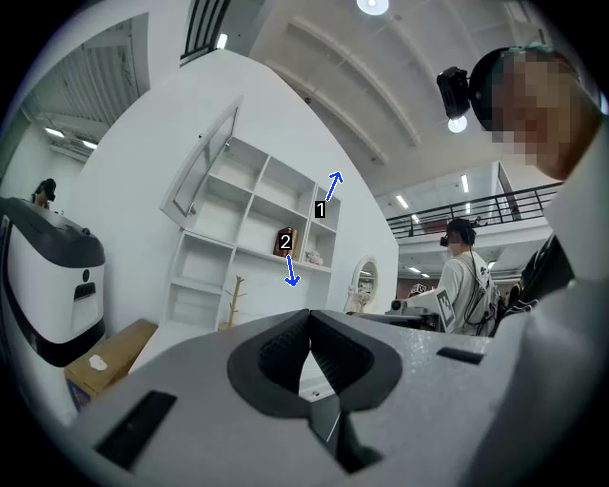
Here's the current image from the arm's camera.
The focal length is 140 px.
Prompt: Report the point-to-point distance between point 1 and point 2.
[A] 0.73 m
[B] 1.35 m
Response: [B] 1.35 m

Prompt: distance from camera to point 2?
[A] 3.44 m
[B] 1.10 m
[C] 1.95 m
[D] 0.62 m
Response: [B] 1.10 m

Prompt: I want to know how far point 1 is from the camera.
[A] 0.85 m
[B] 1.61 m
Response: [B] 1.61 m

